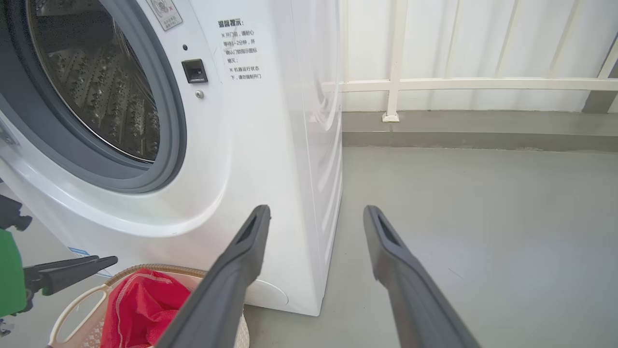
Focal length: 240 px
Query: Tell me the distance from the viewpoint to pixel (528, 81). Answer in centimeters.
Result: Approximately 90.5 cm.
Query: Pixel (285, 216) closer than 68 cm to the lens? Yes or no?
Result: yes
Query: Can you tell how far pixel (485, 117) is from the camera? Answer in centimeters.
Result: It's 101.6 cm away.
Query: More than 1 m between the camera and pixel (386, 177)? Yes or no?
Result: no
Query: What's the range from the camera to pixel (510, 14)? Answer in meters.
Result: Looks like 0.832 m.
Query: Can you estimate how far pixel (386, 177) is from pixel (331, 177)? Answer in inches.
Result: I'd say 16.8 in.
